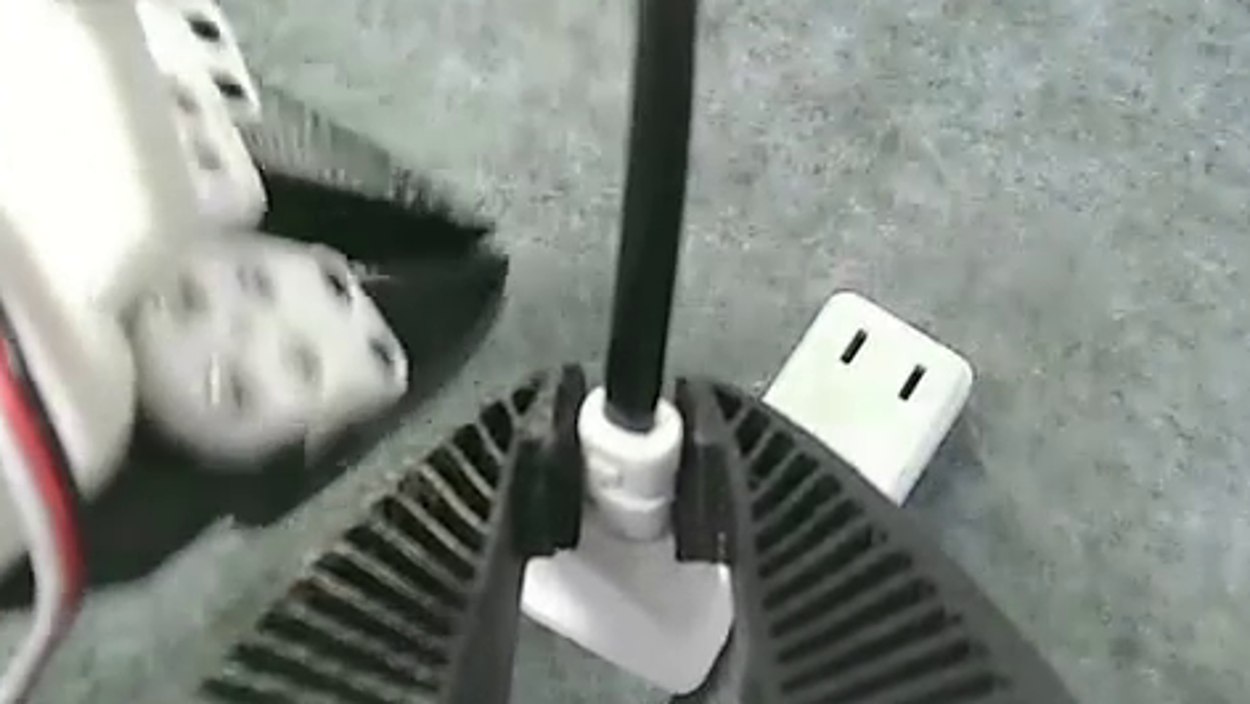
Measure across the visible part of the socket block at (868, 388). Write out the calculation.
Physical span ≈ 3.2 cm
Endpoints: (801, 342), (943, 439)
Span in the image = √((943 - 801)² + (439 - 342)²) = 172 px
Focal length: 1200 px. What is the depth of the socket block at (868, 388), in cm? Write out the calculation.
Distance from the camera = focal length × physical span / span in the image = 1200 × 3.2 / 172 = 22.3 cm
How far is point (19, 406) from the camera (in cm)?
10.3
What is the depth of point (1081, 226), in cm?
27.1
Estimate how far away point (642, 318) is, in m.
0.120
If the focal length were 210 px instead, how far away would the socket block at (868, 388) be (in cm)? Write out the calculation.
Distance from the camera = focal length × physical span / span in the image = 210 × 3.2 / 172 = 3.9 cm
